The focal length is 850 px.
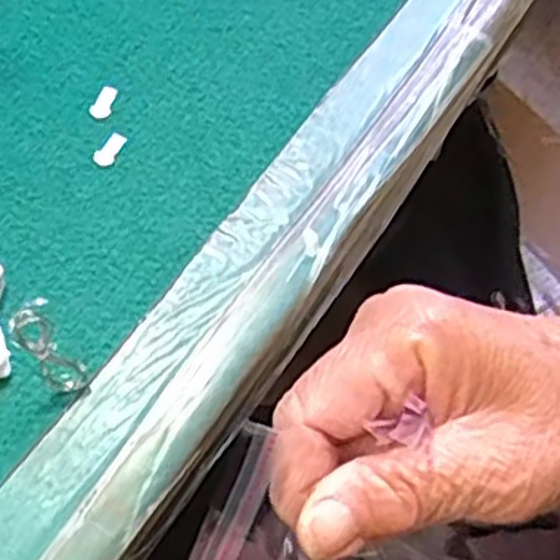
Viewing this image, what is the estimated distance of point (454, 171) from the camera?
783 millimetres

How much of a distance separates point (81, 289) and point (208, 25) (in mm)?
156

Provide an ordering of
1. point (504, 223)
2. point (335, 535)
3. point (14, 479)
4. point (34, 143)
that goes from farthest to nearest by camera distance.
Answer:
point (504, 223) > point (34, 143) > point (14, 479) > point (335, 535)

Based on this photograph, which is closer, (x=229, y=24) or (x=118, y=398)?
(x=118, y=398)

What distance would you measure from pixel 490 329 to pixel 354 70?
20.6cm

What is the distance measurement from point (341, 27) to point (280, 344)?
170mm

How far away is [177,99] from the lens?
40.1 centimetres

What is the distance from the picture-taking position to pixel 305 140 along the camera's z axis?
0.395 metres

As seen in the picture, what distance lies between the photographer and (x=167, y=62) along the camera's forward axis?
0.411m

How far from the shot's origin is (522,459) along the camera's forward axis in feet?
0.769

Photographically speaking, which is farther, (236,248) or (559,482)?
(236,248)

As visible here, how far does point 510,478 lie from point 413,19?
269 millimetres

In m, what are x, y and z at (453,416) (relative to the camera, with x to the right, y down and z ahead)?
(0.047, 0.037, 0.243)

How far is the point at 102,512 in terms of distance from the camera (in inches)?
12.26

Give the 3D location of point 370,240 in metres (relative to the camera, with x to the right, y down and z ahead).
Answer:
(0.040, -0.018, 0.389)

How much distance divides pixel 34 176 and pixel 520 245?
0.557 meters

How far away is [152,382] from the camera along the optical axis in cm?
33.5

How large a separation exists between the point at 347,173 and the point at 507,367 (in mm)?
167

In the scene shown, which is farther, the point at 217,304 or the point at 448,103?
the point at 448,103

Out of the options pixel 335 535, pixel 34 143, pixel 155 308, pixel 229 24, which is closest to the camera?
pixel 335 535

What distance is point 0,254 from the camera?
35.8 centimetres

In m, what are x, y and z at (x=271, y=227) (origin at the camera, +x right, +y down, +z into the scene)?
(-0.004, -0.023, 0.372)

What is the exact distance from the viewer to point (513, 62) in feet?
3.975
